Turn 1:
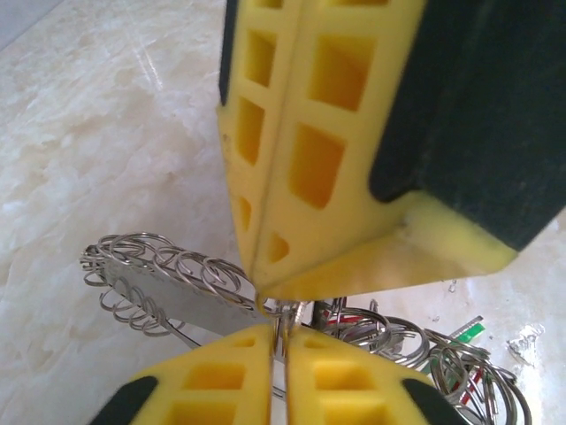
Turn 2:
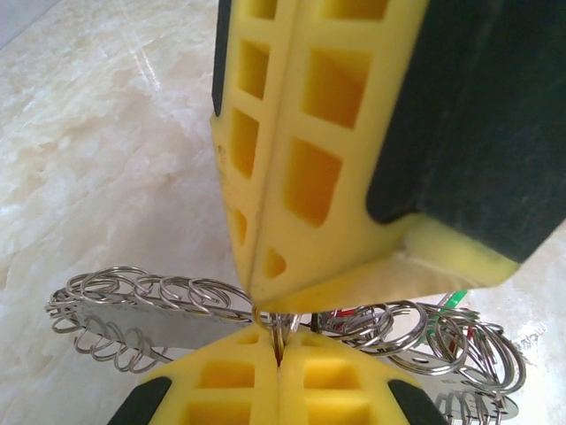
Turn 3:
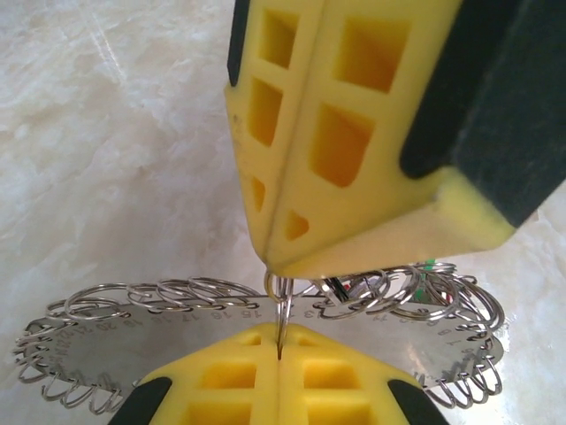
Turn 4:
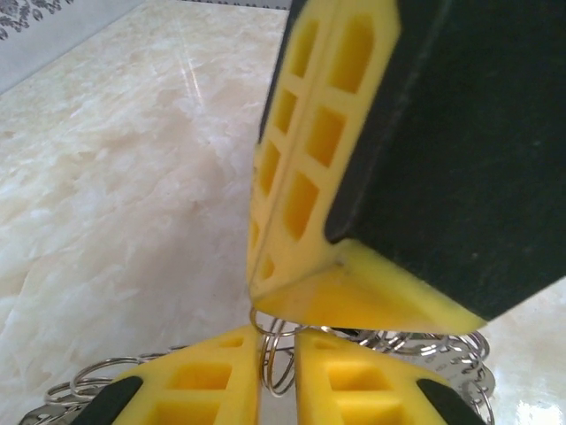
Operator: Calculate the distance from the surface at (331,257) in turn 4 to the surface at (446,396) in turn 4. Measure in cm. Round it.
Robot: roughly 4 centimeters
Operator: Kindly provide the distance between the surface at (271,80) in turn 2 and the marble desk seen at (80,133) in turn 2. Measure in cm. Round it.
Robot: roughly 35 centimeters
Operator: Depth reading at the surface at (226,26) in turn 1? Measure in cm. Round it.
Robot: roughly 7 centimeters
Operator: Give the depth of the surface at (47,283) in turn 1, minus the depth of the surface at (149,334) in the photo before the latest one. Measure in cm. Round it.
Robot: 13 centimeters
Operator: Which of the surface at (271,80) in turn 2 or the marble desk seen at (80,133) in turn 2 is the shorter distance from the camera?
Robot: the surface at (271,80) in turn 2
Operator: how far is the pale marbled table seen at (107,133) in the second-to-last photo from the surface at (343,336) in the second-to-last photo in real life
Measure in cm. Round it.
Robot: roughly 28 centimeters
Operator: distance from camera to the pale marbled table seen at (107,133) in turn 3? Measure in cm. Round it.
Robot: roughly 30 centimeters
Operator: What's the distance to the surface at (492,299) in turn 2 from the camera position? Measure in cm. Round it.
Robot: roughly 20 centimeters
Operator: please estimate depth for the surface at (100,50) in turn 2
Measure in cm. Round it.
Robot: roughly 43 centimeters
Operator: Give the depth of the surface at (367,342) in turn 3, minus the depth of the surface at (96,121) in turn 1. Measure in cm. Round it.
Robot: -23 centimeters
